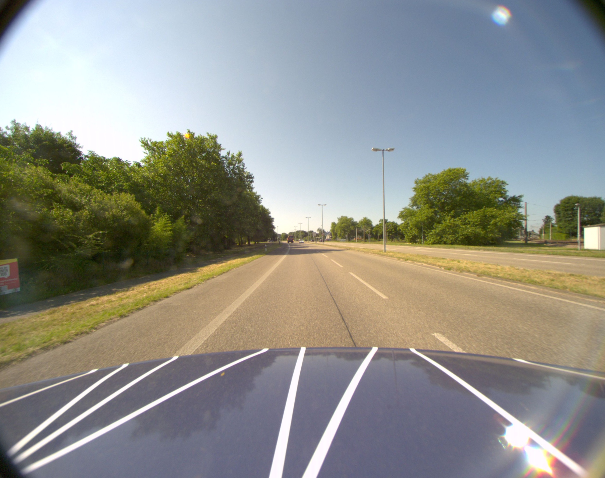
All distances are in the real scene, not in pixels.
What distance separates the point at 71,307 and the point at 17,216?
7038 mm

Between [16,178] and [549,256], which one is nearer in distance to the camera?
[16,178]

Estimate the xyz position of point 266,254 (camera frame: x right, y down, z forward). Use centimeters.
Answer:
(-404, 148, 2313)

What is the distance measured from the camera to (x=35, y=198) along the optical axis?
975 centimetres

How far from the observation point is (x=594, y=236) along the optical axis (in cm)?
2081

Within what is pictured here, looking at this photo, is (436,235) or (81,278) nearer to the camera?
(81,278)

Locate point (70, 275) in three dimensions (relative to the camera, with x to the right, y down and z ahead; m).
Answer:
(-10.49, 1.56, 9.54)

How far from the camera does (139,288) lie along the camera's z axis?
9314 mm

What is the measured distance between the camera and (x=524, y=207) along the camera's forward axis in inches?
1954

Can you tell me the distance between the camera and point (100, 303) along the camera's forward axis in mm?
6940

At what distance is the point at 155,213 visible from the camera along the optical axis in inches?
851

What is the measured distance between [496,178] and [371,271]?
203 feet

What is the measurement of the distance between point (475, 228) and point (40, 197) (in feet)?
179

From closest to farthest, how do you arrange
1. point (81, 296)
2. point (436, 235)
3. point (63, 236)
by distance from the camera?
point (81, 296) < point (63, 236) < point (436, 235)

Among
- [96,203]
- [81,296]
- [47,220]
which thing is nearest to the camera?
[81,296]

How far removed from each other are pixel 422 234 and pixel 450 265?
123ft

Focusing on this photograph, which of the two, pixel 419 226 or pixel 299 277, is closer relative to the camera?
pixel 299 277

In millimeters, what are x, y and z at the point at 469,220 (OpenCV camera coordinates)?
(31117, -3974, 39961)

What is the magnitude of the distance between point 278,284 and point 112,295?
6.95m

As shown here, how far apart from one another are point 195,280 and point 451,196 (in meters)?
51.4

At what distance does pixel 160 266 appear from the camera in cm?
1546

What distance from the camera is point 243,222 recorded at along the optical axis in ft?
91.0

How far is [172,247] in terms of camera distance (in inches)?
694
